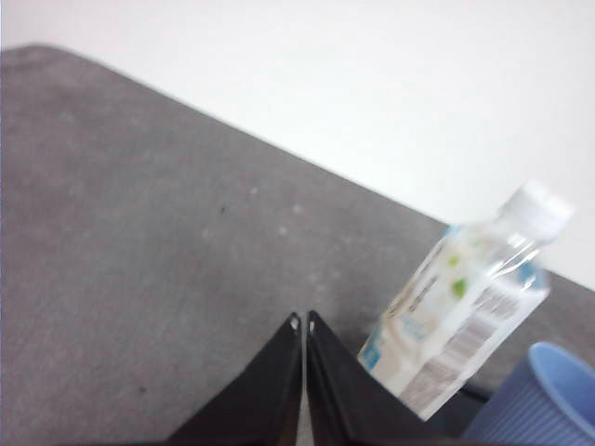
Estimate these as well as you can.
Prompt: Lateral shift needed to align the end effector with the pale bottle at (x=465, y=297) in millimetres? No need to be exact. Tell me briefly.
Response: Probably 86 mm to the right.

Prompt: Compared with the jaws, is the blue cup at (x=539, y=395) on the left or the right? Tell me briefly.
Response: Should be right.

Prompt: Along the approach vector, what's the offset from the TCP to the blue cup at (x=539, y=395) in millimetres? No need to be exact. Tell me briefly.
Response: Estimated 115 mm.

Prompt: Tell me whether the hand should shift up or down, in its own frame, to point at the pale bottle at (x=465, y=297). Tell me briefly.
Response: It's down in the gripper's frame.

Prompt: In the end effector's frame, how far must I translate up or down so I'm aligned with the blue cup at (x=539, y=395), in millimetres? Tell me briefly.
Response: Shift 131 mm down.

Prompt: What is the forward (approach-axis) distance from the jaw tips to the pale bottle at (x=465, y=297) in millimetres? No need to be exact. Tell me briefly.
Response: 97 mm in the pointing direction.

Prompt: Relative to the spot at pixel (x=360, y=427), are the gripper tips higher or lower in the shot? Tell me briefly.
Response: In the shot, the gripper tips appear higher than the spot at pixel (x=360, y=427).

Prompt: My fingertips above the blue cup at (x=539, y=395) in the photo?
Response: Yes.

